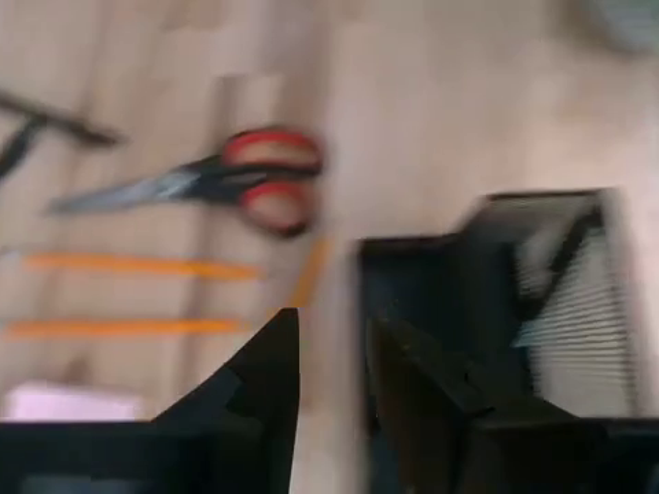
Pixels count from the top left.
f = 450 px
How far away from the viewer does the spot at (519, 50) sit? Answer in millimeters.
326
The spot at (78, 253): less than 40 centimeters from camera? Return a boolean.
True
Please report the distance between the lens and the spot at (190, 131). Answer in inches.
12.2
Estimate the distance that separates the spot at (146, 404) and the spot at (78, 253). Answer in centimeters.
11.0
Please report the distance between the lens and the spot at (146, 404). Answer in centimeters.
26.3
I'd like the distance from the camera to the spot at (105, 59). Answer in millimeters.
322
